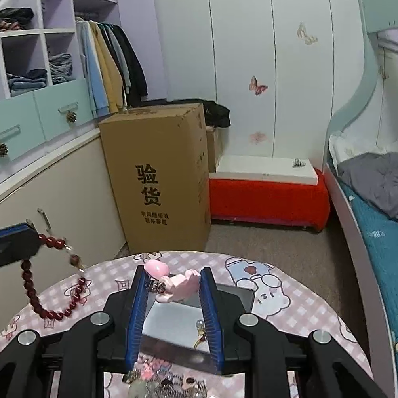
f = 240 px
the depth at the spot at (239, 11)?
Maybe 1201 mm.

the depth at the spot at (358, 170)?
Maybe 1155 mm.

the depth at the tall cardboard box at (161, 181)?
Maybe 1131 mm.

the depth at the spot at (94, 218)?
Maybe 1115 mm.

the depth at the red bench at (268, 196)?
Maybe 1430 mm.

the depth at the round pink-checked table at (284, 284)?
Maybe 348 mm.

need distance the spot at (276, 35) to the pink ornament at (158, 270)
Roughly 1630 mm.

